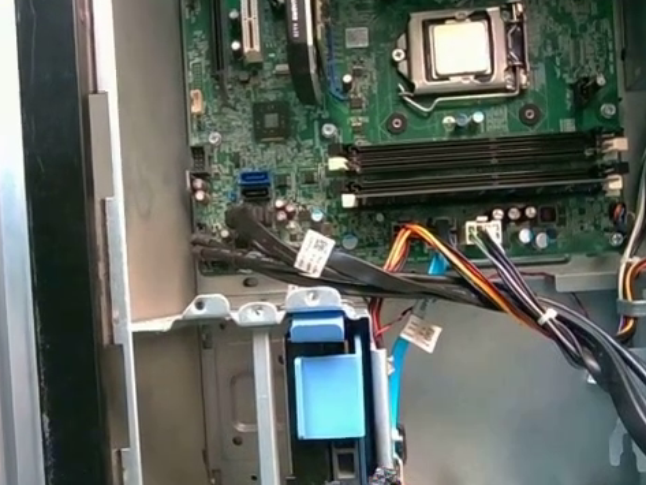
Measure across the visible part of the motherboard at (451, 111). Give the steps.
True size ≈ 24.4 cm
Opposite edges: (189, 111), (620, 111)
Size in the image = 620 - 189 = 431 px
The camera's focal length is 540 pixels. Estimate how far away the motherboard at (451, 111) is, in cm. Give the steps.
Distance = focal length * true size / size in the image = 540 * 24.4 / 431 = 30.6 cm
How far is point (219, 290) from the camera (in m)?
0.323
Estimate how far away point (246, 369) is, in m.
0.328
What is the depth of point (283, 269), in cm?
25.1
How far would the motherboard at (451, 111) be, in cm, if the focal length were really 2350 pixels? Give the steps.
Distance = focal length * true size / size in the image = 2350 * 24.4 / 431 = 133.0 cm
